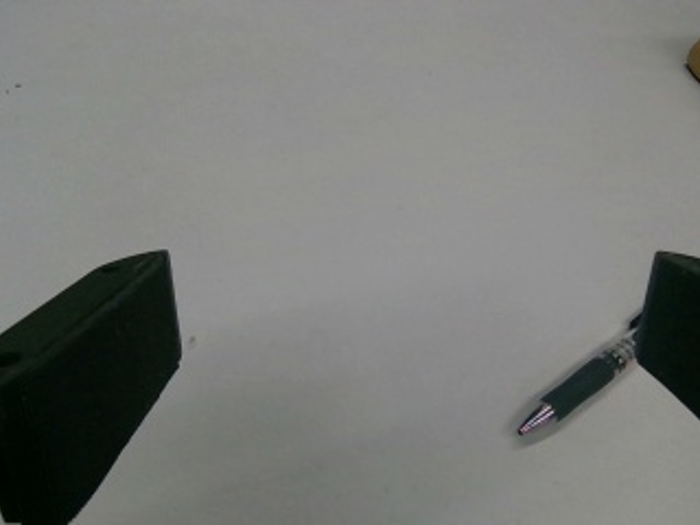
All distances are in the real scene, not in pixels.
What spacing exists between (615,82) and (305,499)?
387 mm

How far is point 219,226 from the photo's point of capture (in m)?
0.23

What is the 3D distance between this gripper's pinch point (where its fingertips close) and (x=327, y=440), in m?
0.09

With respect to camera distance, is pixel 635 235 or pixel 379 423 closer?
pixel 379 423

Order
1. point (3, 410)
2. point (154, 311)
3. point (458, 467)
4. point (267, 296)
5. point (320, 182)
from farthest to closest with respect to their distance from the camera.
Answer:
point (320, 182), point (267, 296), point (458, 467), point (154, 311), point (3, 410)

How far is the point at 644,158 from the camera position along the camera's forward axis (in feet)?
1.03

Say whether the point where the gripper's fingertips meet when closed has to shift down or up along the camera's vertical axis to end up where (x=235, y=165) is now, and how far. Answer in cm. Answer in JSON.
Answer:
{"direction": "up", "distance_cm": 5.8}

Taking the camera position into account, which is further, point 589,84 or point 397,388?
point 589,84

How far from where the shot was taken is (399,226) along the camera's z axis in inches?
9.60

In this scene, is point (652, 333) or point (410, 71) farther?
point (410, 71)

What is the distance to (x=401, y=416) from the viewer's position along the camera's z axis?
0.604 feet

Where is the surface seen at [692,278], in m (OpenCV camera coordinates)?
(0.058, 0.003, 0.077)

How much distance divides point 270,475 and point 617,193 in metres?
0.26

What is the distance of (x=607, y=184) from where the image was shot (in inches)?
11.47

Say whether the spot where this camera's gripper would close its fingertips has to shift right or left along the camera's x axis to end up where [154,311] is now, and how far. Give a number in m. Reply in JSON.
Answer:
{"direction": "left", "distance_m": 0.050}

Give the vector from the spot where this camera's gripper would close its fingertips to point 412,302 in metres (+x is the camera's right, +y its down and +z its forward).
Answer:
(0.012, 0.012, 0.105)

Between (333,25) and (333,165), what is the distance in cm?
15.4

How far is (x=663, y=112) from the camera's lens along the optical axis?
1.163 ft

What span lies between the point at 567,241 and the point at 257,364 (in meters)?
0.18

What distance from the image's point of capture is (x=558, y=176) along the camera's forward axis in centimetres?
28.9

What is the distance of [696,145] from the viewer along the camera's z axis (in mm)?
335

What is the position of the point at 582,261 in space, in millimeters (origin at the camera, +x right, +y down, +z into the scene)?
(126, -1, 249)

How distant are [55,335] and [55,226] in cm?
17.5

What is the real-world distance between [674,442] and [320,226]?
7.27 inches

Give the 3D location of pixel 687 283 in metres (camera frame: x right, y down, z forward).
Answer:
(0.058, 0.004, 0.078)

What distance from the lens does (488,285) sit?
22.9cm

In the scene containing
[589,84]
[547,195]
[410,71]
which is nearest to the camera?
[547,195]
